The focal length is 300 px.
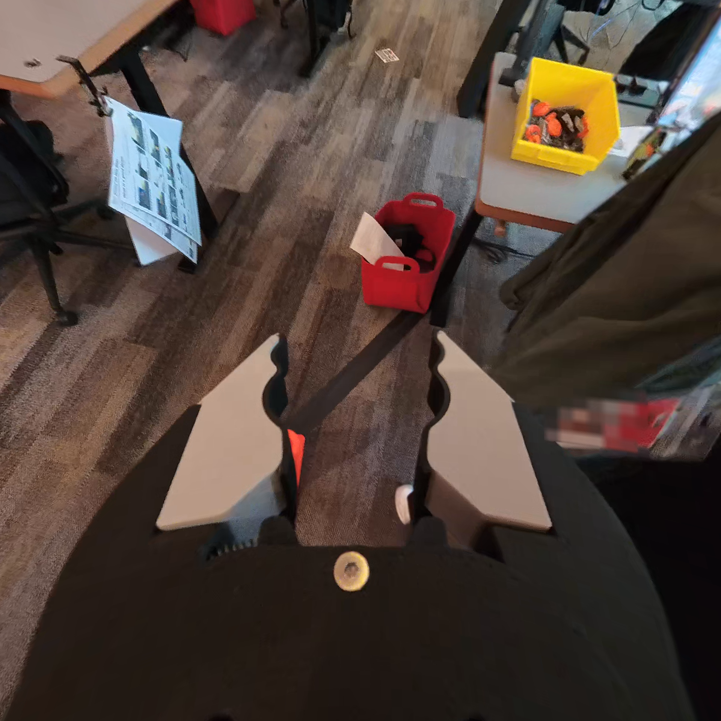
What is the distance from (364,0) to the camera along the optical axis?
8.901 feet

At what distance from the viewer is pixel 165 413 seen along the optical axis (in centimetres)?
117.6

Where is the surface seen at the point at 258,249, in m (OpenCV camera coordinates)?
(-0.517, -0.564, 1.533)

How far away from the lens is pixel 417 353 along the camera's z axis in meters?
1.344

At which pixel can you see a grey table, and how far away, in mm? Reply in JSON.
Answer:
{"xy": [526, 187], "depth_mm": 760}

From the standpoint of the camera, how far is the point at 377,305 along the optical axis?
138.2 centimetres

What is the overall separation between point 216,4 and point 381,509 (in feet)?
11.302

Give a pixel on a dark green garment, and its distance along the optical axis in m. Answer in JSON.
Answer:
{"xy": [624, 281], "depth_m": 0.475}

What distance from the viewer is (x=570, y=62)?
2453 millimetres

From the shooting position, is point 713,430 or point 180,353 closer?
point 713,430

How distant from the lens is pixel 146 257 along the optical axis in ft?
3.445

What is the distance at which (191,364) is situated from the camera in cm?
126.3

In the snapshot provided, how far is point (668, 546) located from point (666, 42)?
337.4 cm

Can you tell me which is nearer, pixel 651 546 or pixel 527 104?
pixel 651 546

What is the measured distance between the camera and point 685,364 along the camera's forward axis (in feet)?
1.185

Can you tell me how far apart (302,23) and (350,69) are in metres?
0.742

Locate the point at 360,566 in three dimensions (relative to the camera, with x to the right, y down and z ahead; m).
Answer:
(0.000, 0.035, 0.052)

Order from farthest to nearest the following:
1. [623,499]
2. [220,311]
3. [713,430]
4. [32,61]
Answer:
[220,311]
[32,61]
[713,430]
[623,499]

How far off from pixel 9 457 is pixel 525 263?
7.682ft

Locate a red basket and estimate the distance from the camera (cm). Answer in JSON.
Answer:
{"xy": [410, 281], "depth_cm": 122.8}
